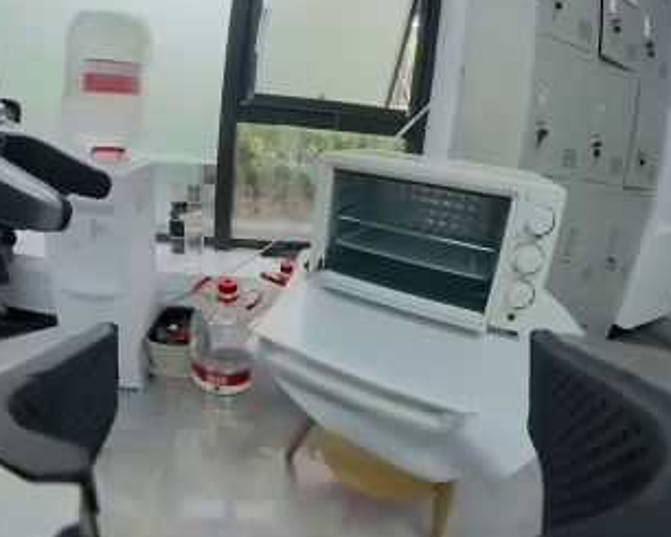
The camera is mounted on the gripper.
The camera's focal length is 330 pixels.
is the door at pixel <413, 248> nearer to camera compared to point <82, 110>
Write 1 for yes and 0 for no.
1
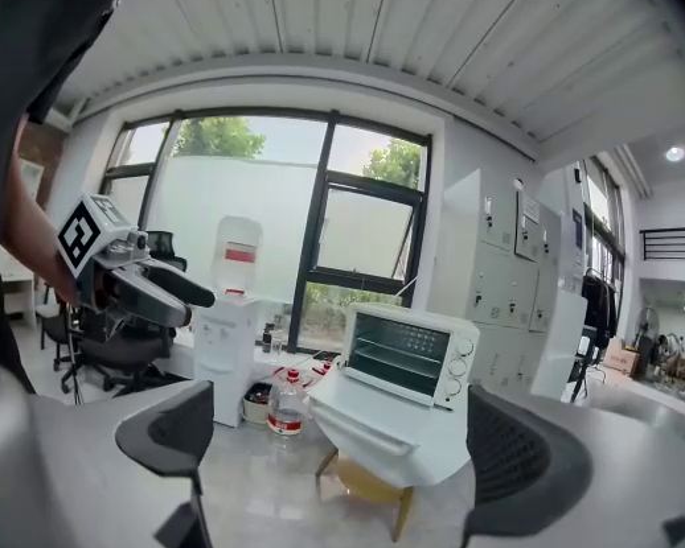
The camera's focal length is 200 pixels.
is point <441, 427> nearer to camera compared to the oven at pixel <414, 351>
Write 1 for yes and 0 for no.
1
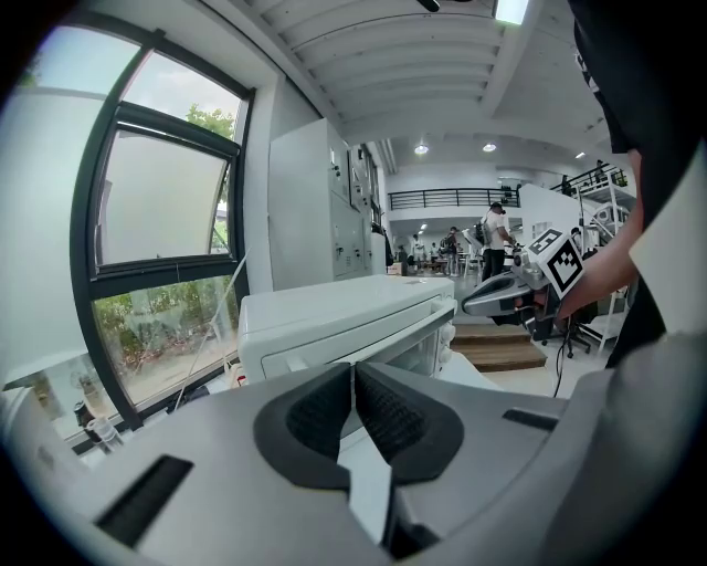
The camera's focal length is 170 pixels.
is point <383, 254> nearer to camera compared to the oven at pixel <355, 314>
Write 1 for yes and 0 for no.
0
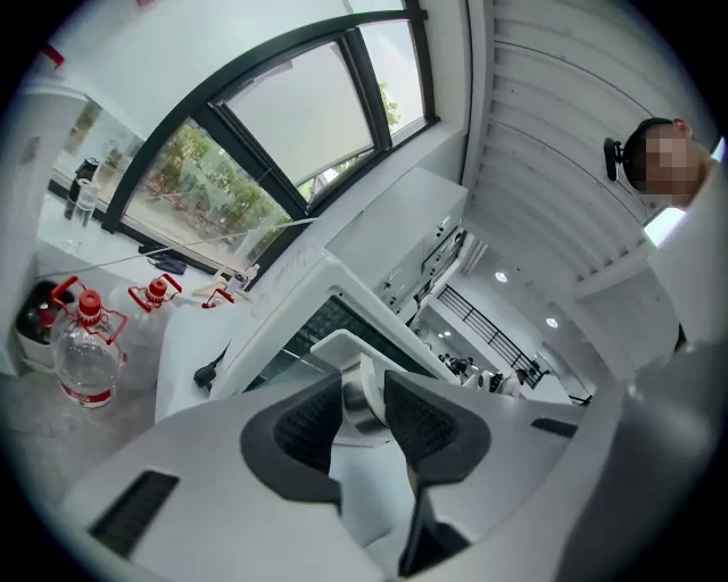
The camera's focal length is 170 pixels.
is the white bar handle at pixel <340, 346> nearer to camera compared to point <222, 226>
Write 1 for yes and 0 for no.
1
